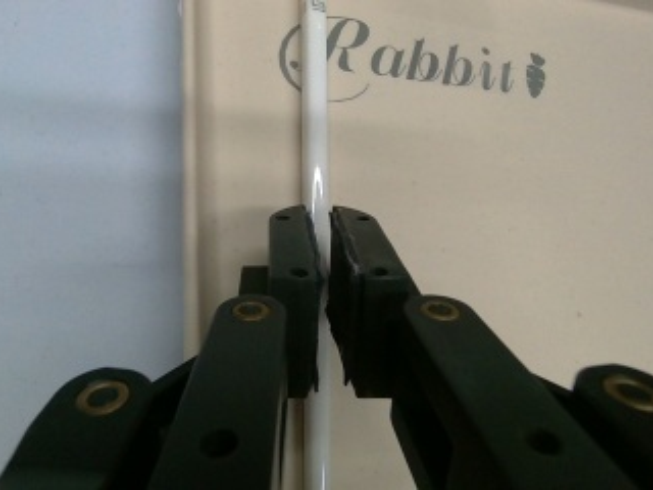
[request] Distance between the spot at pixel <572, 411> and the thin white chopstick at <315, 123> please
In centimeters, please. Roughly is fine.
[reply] Around 9 centimeters, point to point.
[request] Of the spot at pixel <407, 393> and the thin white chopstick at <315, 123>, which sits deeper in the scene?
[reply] The thin white chopstick at <315, 123> is the farther one.
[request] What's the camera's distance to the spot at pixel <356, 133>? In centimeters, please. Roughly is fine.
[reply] It's about 13 centimeters away.
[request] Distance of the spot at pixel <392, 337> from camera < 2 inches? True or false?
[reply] false
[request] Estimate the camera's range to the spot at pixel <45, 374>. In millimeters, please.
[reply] It's roughly 90 millimeters from the lens.
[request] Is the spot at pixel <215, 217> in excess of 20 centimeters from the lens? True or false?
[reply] false
